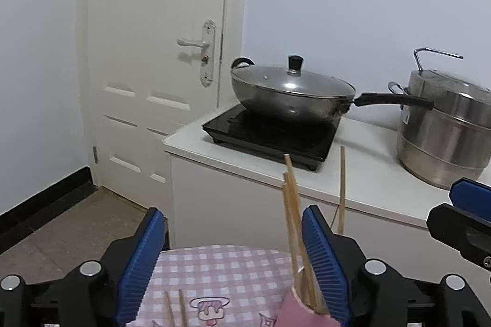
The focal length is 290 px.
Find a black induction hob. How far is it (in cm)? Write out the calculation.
Location: (269, 136)
Endpoints: (202, 128), (331, 145)
Size in the image = sqrt((331 - 202)**2 + (145 - 128)**2) = 130 px
True size ~ 28.7 cm
Distance = focal length * true size / size in the image = 290 * 28.7 / 130 = 64.0 cm
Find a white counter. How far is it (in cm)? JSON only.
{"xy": [372, 173], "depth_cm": 58.8}
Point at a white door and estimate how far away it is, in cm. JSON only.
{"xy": [161, 14], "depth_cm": 110.3}
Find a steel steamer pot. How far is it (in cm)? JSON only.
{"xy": [451, 126], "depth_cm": 48.2}
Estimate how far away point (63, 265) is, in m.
1.098
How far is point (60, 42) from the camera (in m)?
1.296
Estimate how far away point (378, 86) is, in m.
0.844
